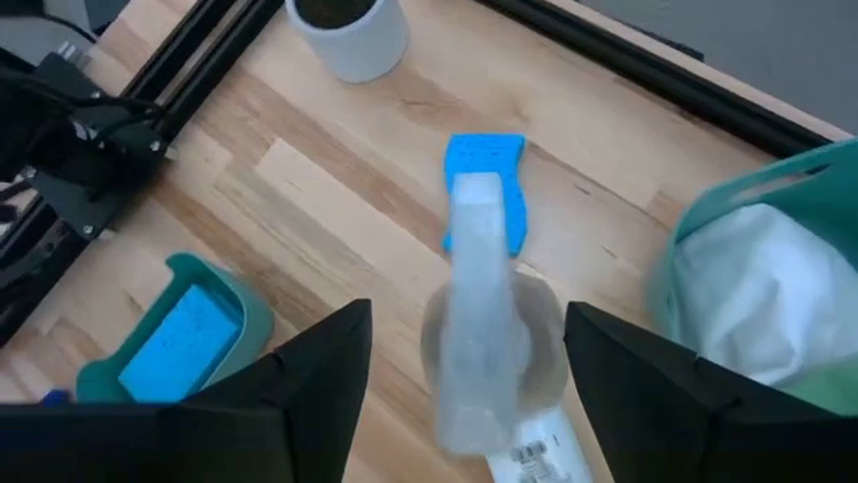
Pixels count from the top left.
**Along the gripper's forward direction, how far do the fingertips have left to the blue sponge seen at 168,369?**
8.4 inches.

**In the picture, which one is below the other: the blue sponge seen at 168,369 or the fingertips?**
The blue sponge seen at 168,369.

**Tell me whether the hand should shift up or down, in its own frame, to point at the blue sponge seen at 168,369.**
Down.

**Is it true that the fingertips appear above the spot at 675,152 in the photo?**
No.

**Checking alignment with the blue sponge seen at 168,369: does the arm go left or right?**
Left.

